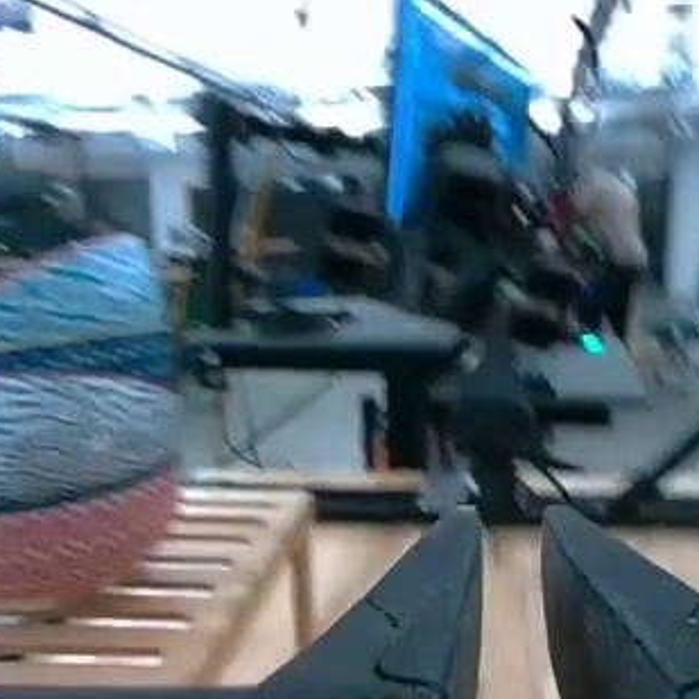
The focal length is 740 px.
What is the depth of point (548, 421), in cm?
121.2
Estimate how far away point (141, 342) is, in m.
0.30
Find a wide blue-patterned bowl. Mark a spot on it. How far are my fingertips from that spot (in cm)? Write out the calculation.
Where the fingertips would meet: pixel (513, 538), depth ~ 11.0 cm
Wide blue-patterned bowl: pixel (23, 410), depth ~ 26.8 cm
Ahead = object depth - fingertip depth = 26.8 - 11.0 = 15.8 cm
Right of the fingertips ~ -16.5 cm
Down from the fingertips ~ -1.9 cm
Total distance = sqrt(ahead**2 + right**2 + down**2) = sqrt(15.8**2 + (-16.5)**2 + (-1.9)**2) = 22.9 cm
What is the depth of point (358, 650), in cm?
6.4
